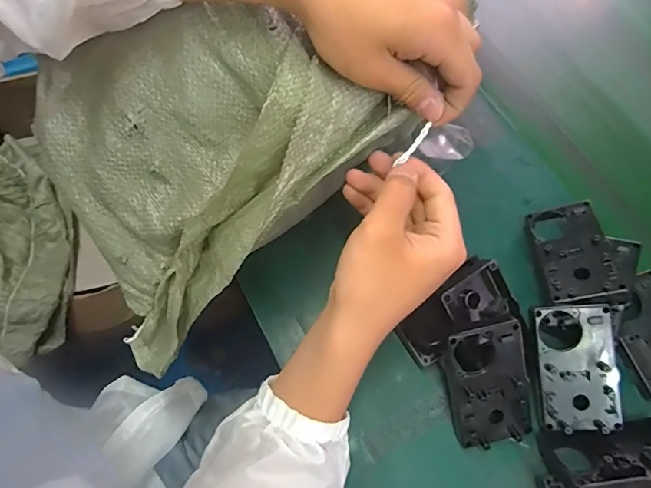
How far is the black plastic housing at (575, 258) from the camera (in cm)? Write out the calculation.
Endpoints: (530, 252), (640, 251)
Actual span: about 9.8 cm
Apparent span = sqrt((640 - 530)^2 + (252 - 251)^2) = 110 px
Focal length: about 460 px
Depth = focal length * actual span / apparent span = 460 * 9.8 / 110 = 41.0 cm
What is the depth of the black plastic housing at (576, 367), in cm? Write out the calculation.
Endpoints: (574, 305), (583, 430)
Actual span: about 10.2 cm
Apparent span = sqrt((583 - 574)^2 + (430 - 305)^2) = 125 px
Depth = focal length * actual span / apparent span = 460 * 10.2 / 125 = 37.5 cm
